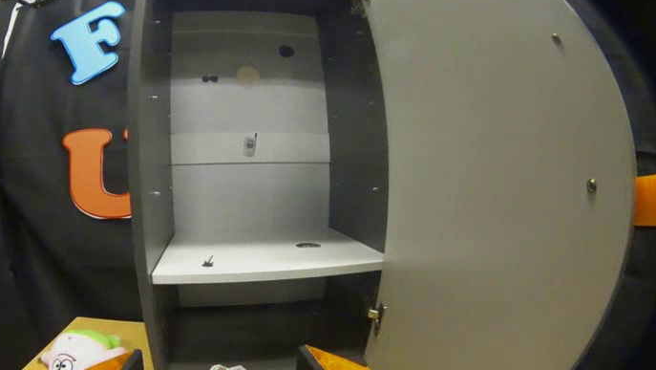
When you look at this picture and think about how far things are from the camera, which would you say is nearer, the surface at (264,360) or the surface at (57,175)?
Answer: surface at (264,360)
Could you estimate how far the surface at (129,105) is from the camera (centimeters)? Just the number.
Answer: 29.9
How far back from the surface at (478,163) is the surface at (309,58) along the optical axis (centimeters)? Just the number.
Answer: 38.0
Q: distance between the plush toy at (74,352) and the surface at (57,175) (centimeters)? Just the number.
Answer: 55.8
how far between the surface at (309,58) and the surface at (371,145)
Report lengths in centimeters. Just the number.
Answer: 32.4
